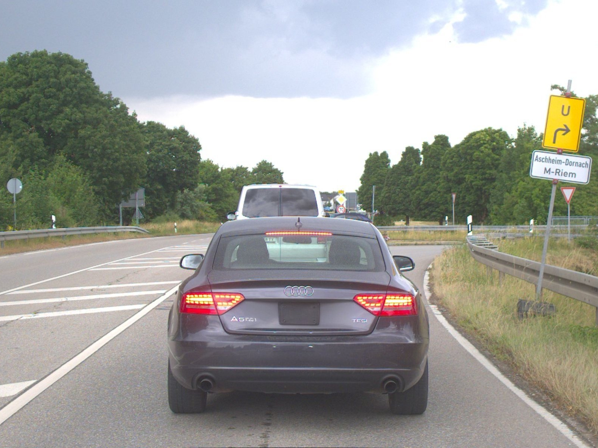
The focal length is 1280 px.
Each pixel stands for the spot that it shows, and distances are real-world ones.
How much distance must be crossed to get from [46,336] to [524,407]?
6823 mm

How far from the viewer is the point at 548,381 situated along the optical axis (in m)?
10.5

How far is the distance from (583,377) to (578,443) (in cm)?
194

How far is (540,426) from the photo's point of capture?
8.82 m

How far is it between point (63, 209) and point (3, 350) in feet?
162

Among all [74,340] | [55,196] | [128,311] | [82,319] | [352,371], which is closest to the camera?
[352,371]

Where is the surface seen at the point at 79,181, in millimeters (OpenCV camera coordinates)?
(-11954, -2316, 69539)

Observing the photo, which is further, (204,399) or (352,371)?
(204,399)

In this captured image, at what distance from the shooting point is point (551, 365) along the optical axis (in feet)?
35.9

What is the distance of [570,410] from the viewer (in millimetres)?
9314

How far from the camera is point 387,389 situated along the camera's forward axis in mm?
7981

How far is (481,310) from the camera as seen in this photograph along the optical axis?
16.4 m

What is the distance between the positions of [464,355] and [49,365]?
4121 mm

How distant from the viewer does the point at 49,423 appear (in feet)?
28.7

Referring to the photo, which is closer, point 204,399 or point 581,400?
point 204,399

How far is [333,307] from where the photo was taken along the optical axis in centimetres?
798

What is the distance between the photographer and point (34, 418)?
9.08m

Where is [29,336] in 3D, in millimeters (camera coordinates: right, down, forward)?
(-3076, 1272, 14567)

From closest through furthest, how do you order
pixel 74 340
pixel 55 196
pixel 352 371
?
pixel 352 371, pixel 74 340, pixel 55 196

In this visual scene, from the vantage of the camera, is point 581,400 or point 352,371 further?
point 581,400

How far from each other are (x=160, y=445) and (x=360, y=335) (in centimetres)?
144

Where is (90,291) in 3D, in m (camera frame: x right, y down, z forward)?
(-3.63, 1.16, 22.21)

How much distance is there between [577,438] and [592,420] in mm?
503
